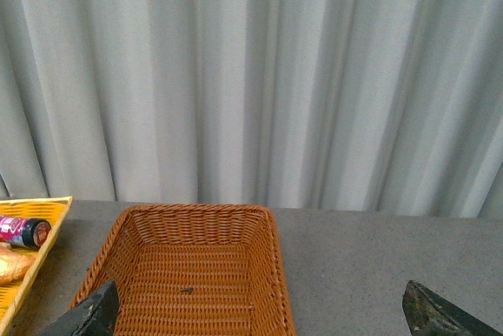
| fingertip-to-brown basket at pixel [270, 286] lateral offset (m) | right: 0.047 |
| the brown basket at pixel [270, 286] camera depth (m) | 0.427 |
